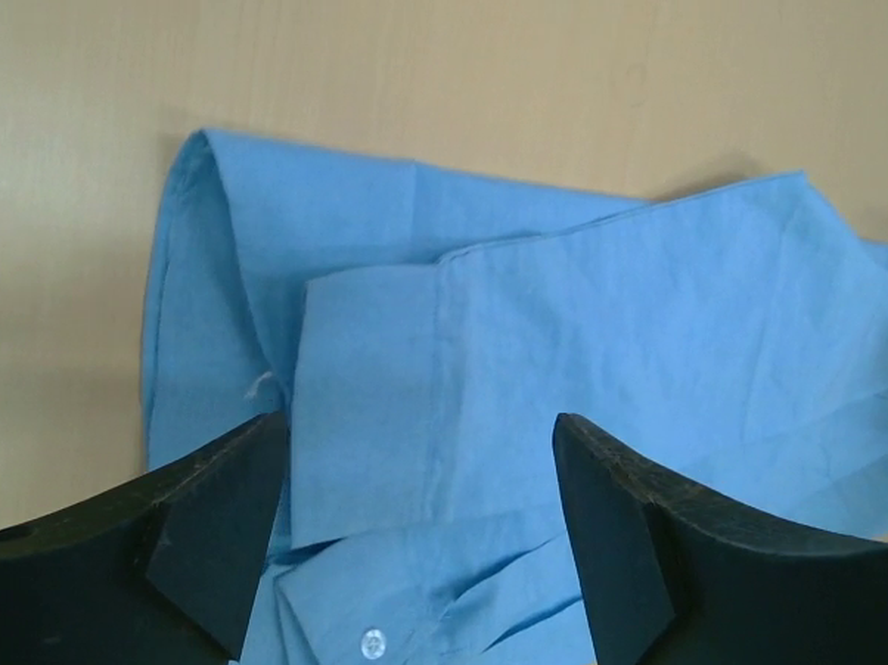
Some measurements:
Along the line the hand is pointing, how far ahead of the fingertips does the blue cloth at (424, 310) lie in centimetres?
Around 7.7 centimetres to go.
